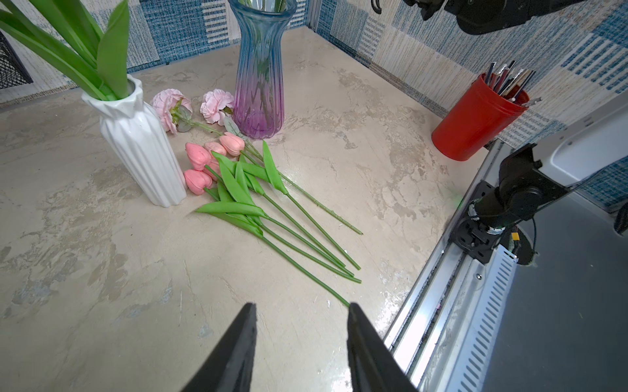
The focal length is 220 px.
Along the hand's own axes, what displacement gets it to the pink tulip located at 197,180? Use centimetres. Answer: The fingertips will meet the pink tulip located at 197,180 after a gripper-frame move of 16.9 centimetres to the left, 5.7 centimetres down and 25.7 centimetres forward.
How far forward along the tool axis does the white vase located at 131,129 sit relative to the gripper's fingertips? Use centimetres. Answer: It's 17.4 centimetres.
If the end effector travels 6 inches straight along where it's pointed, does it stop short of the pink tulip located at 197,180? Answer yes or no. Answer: Yes
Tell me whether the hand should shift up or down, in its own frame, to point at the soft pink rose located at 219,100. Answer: Shift up.
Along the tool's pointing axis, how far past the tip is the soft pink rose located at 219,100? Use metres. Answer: Approx. 0.411 metres.
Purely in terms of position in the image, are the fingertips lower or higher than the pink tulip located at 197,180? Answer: In the image, the fingertips appear lower than the pink tulip located at 197,180.
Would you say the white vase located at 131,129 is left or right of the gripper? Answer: The answer is left.
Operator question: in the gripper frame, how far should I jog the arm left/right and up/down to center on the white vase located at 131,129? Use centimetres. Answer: Go 18.3 centimetres to the left and 3.6 centimetres up.
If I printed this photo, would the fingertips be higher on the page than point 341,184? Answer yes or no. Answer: No.
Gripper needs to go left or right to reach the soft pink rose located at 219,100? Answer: Left!
